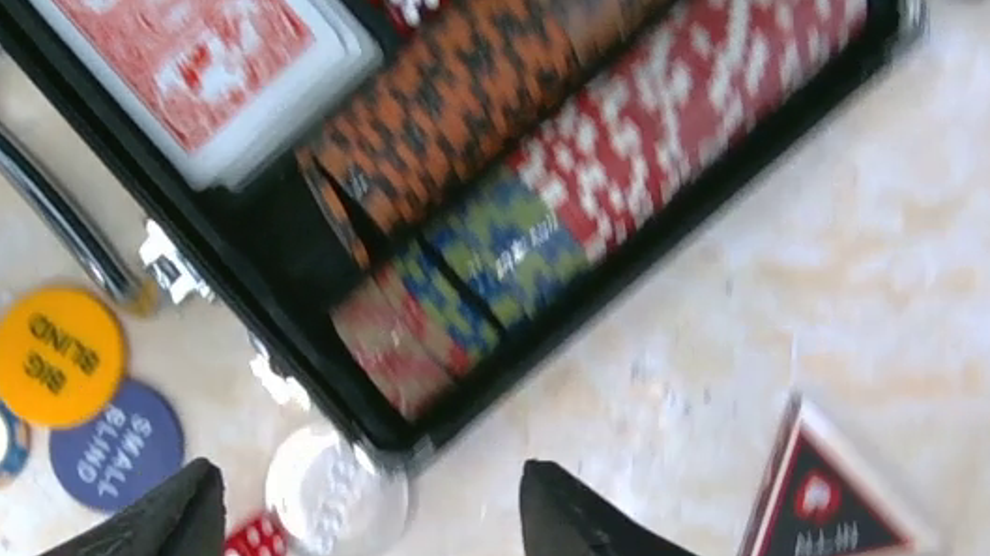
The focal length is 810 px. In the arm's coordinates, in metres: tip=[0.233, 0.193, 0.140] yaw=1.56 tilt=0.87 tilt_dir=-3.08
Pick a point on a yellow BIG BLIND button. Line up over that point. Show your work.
Yellow BIG BLIND button: pixel (57, 360)
Where the gripper would land: (407, 430)
Gap right in the picture: about -0.123 m
Gap up in the picture: about 0.020 m
Picture right, in the arm's axes = (cos(yaw), sin(yaw)) = (cos(1.56), sin(1.56)) = (0.011, 1.000)
Picture up, in the arm's axes = (-sin(yaw), cos(yaw)) = (-1.000, 0.011)
Move = gap right * picture right + gap up * picture up = -0.123 * (0.011, 1.000) + 0.020 * (-1.000, 0.011) = (-0.021, -0.123) m
New position = tip + move = (0.233, 0.193) + (-0.021, -0.123) = (0.212, 0.070) m
Length of the move = sqrt((-0.021)^2 + (-0.123)^2) = 0.125 m
Lined up before moving (within 0.02 m)? 0.125 >= 0.02, so no
